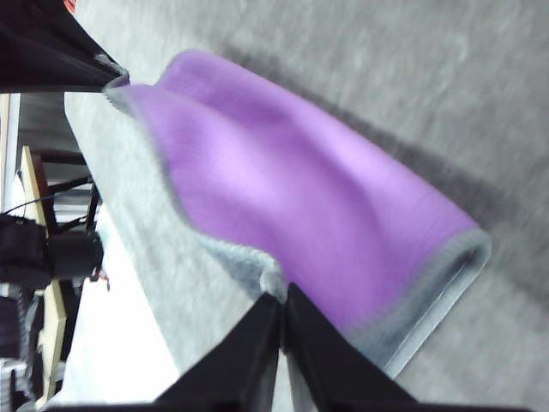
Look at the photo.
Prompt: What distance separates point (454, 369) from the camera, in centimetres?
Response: I'd estimate 15.1 centimetres.

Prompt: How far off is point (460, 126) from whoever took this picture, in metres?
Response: Point (460, 126) sits about 0.151 metres away.

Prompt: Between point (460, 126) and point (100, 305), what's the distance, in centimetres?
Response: Close to 53.1 centimetres.

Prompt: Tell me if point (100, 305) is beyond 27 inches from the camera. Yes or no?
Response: no

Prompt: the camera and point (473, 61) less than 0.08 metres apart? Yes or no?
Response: no

